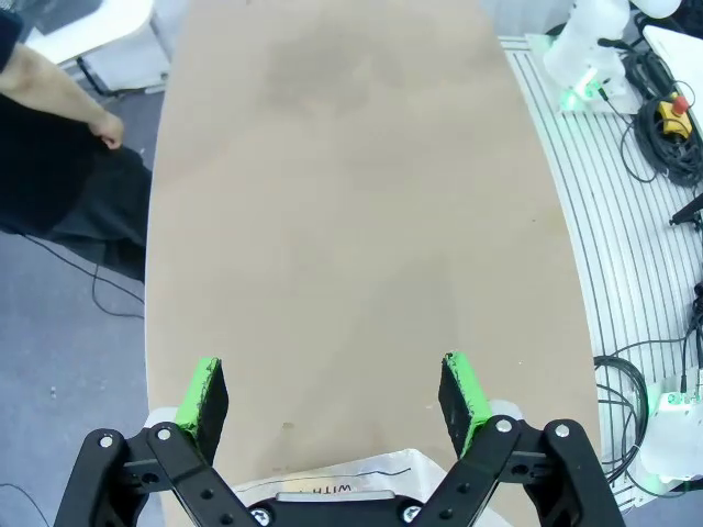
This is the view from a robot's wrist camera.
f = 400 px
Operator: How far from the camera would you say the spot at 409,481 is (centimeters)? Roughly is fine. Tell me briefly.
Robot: The camera is separated from the spot at 409,481 by 39 cm.
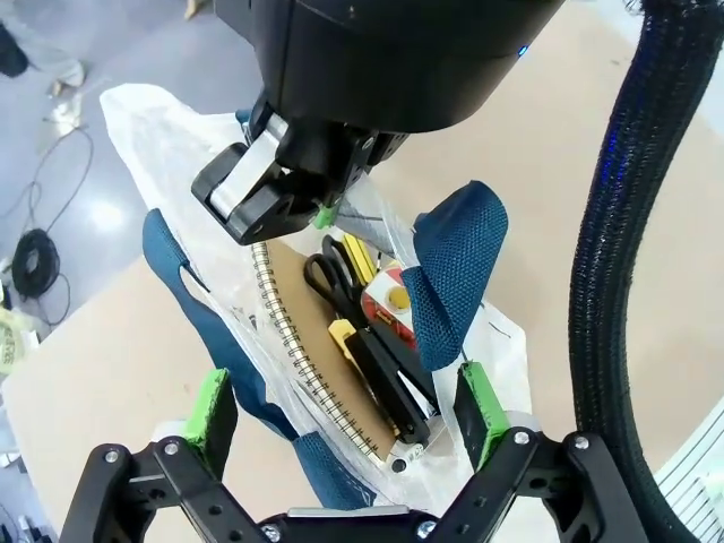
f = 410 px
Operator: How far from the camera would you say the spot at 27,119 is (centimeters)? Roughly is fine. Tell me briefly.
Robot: The camera is separated from the spot at 27,119 by 191 cm.
